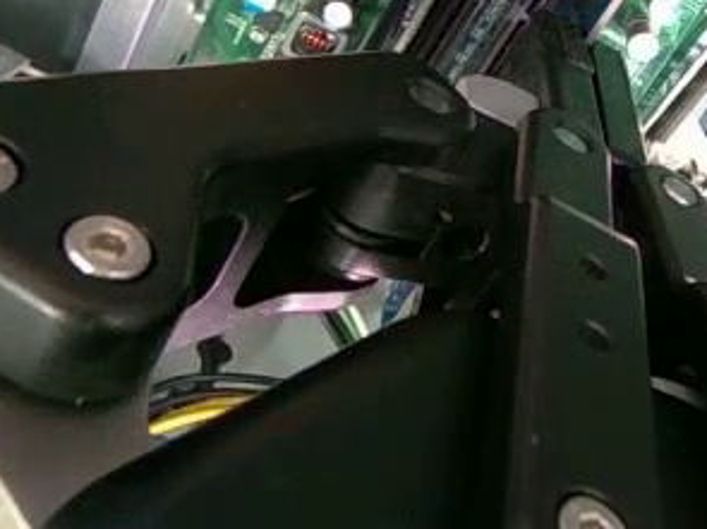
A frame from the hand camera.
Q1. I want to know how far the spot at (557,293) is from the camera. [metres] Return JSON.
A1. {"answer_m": 0.089}

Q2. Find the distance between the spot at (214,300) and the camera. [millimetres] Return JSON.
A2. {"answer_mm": 110}

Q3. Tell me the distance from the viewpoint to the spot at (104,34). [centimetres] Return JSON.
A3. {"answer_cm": 21.3}

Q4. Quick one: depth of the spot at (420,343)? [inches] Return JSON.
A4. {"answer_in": 3.5}

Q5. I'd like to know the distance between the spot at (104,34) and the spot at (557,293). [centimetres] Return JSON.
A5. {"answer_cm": 15.4}

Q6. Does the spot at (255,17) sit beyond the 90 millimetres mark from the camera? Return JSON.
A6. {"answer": true}

